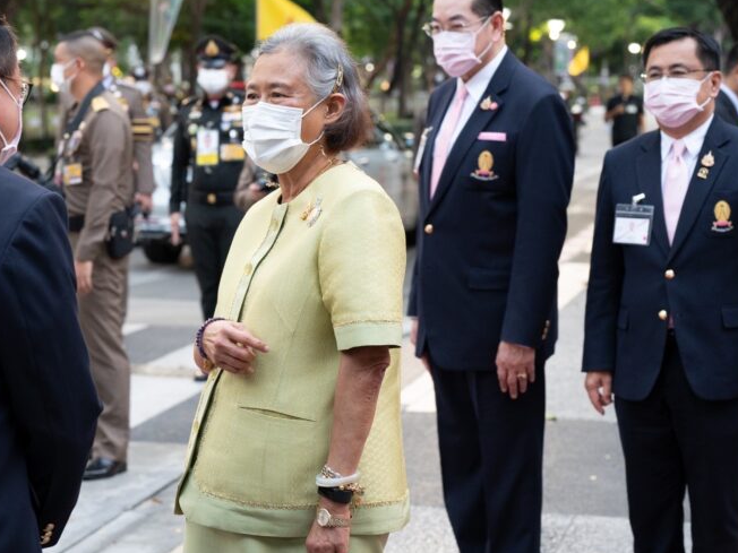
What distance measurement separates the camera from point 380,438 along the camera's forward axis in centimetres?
352

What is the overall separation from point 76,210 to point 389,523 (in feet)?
13.3

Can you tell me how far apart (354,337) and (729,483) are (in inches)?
66.7

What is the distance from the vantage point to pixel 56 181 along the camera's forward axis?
25.2 ft

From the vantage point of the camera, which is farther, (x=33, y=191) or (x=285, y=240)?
(x=285, y=240)

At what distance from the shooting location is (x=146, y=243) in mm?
15786

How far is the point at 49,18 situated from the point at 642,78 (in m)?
30.6

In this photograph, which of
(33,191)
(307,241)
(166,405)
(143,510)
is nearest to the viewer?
(33,191)

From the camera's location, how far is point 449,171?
4788mm

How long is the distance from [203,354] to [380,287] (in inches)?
18.6

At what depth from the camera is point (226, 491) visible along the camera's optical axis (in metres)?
3.40

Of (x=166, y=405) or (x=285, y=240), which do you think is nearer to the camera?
(x=285, y=240)

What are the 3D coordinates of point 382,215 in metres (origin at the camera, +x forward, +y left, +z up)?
(3.40, -0.03, 0.14)

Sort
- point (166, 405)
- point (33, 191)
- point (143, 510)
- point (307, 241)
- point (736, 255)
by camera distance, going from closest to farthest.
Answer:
1. point (33, 191)
2. point (307, 241)
3. point (736, 255)
4. point (143, 510)
5. point (166, 405)

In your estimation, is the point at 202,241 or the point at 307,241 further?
the point at 202,241

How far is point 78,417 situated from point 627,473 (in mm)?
2224

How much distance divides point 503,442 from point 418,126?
967cm

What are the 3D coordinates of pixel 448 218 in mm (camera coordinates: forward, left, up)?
(4795, -261, 189)

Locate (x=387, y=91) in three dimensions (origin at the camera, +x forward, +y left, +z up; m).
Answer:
(44.56, -0.57, 5.67)

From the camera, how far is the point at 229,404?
3432 millimetres

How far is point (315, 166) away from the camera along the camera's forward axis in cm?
358

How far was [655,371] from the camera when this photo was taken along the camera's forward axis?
175 inches

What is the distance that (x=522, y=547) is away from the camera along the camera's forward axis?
482 centimetres
